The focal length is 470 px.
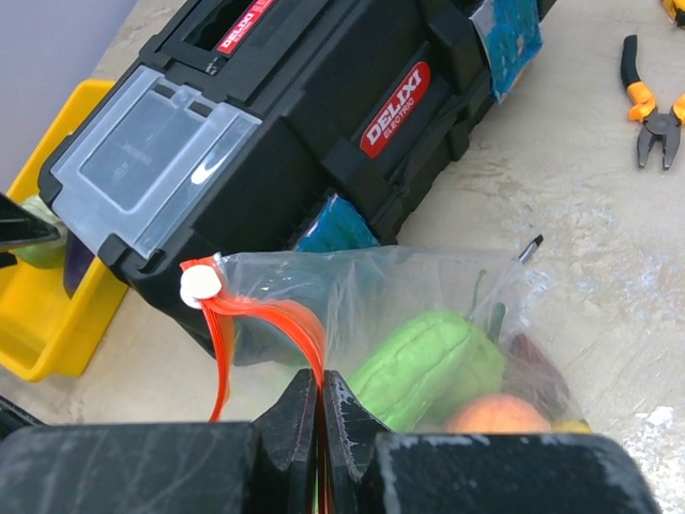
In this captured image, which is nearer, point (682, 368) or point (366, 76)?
point (366, 76)

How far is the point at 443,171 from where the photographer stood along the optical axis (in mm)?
452

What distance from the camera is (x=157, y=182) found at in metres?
0.274

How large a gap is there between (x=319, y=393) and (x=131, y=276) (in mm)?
179

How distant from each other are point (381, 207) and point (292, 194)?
0.224 ft

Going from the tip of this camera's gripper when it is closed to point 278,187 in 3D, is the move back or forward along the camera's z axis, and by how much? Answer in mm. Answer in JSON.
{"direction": "forward", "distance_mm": 136}

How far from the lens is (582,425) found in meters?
0.324

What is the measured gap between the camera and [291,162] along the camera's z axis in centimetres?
27.9

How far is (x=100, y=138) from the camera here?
315mm

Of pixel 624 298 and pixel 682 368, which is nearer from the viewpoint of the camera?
pixel 682 368

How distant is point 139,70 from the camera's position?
1.101 ft

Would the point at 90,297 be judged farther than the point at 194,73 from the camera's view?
Yes

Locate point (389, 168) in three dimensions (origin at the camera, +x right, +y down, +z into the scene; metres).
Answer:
(0.032, -0.062, 0.328)

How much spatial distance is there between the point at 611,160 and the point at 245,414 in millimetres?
387

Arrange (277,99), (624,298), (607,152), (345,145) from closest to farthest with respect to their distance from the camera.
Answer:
(277,99)
(345,145)
(624,298)
(607,152)

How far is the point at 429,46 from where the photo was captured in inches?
12.45

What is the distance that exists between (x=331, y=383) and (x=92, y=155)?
0.893ft

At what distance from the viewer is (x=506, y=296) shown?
37.7 cm

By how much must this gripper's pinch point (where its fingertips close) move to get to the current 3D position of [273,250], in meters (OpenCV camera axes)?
(-0.037, -0.042, 0.152)

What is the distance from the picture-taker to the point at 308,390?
4.46 inches

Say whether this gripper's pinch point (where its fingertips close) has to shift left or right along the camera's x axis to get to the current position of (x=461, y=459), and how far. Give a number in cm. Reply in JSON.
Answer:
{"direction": "right", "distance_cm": 1.6}

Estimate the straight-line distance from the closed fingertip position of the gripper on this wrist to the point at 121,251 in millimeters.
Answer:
169

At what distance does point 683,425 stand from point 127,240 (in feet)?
1.215

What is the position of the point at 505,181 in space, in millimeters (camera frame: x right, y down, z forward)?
(147, -68, 425)

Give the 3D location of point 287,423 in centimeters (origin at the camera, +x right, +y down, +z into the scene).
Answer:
(-1.1, 3.3, 9.0)

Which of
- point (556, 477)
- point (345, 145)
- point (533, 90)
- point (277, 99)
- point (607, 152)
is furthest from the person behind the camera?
point (533, 90)

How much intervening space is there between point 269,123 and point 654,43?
15.10 inches
